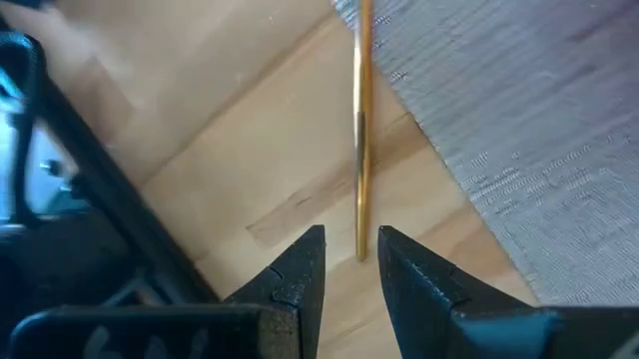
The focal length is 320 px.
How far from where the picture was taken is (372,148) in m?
0.152

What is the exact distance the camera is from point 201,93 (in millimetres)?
167

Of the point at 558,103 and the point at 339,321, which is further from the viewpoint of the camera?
the point at 339,321

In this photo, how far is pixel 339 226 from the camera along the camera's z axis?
166 millimetres

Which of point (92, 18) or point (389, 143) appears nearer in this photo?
point (389, 143)

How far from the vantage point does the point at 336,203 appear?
0.537ft

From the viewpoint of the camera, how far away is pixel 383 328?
175 millimetres

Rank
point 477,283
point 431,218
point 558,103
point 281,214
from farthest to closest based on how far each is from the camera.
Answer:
1. point 281,214
2. point 431,218
3. point 558,103
4. point 477,283

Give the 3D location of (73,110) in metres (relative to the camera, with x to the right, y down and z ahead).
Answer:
(-0.146, -0.042, 0.188)

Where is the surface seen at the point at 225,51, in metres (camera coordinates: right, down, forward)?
(-0.048, -0.064, 0.158)

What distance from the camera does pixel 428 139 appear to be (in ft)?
0.473

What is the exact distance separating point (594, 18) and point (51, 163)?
254mm

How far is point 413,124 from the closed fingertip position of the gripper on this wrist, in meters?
0.065

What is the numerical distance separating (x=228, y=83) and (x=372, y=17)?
76mm

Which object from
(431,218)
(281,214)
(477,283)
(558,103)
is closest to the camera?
(477,283)

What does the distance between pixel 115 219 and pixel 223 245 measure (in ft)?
0.191

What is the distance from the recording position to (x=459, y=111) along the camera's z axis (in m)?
0.138

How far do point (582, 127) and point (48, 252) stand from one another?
0.229 meters

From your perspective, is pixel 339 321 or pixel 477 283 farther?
pixel 339 321

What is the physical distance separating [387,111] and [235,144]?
8.0cm

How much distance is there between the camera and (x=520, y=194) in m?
0.140

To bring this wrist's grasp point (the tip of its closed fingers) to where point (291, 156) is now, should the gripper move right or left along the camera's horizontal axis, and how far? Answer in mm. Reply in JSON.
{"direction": "left", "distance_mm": 26}

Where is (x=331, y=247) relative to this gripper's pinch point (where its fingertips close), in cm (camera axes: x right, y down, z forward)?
(-0.5, 1.5, 6.1)

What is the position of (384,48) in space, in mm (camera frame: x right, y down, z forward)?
(27, -58, 139)

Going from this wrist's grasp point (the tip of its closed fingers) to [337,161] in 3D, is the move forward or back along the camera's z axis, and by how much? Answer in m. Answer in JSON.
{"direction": "forward", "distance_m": 0.048}

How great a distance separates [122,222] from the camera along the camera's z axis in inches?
6.89

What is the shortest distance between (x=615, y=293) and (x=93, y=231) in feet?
0.801
